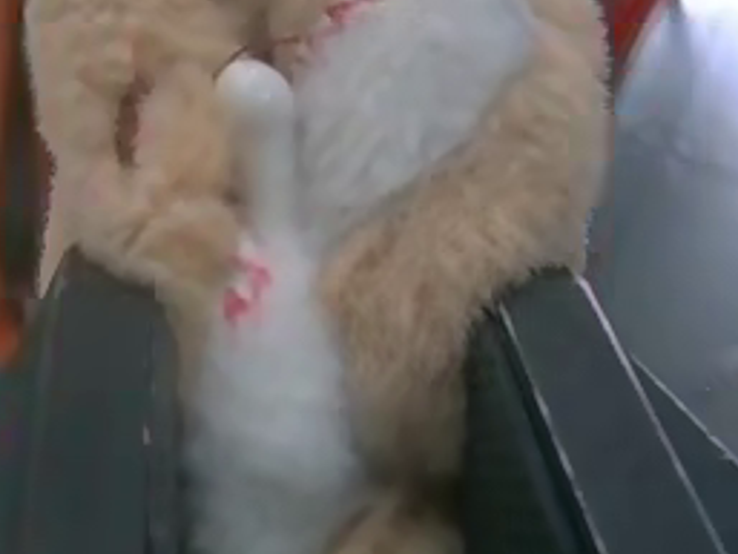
> Range to pixel (466, 33)?
Around 8.2 centimetres.
> Distance from camera to pixel (30, 10): does it exceed 20 centimetres? Return a boolean.
false
> How far into the scene is pixel (302, 165), counting from the camera?
8.2 centimetres from the camera.
> What's the z-distance of pixel (584, 541) from the camera?
Roughly 6.7 centimetres.
